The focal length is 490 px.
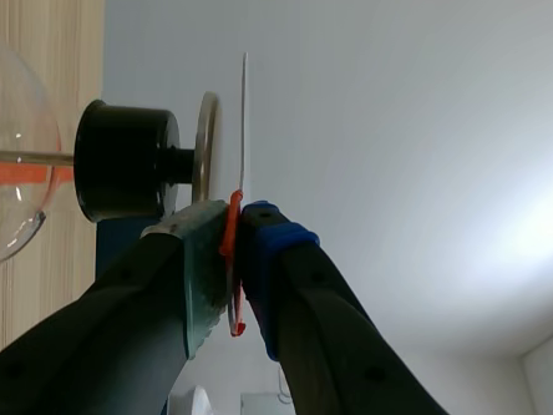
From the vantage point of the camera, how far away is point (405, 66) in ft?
3.892

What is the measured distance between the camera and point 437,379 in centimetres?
275.3

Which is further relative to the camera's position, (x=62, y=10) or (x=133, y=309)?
(x=62, y=10)

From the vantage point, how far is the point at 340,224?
1747mm

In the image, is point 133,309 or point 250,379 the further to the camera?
point 250,379

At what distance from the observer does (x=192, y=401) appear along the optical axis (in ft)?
7.546

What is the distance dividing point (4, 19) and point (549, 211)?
1.740m

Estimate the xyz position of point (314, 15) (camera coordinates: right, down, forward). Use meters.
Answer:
(0.084, -0.426, 1.079)

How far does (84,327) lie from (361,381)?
4.2 cm

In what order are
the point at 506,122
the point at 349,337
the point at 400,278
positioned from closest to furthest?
the point at 349,337 → the point at 506,122 → the point at 400,278

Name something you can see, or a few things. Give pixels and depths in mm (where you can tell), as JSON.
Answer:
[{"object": "stopper", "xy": [126, 161], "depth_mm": 150}, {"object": "metal disc", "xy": [208, 148]}, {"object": "plate", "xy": [247, 122]}]

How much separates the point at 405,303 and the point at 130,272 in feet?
7.558

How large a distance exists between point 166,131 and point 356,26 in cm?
104.2

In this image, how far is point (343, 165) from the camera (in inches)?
58.69

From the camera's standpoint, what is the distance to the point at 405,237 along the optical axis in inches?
70.94

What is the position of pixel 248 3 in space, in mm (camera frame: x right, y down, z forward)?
(-61, -443, 1055)

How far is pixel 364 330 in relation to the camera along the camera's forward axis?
0.076 metres

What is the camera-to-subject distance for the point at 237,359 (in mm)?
2827
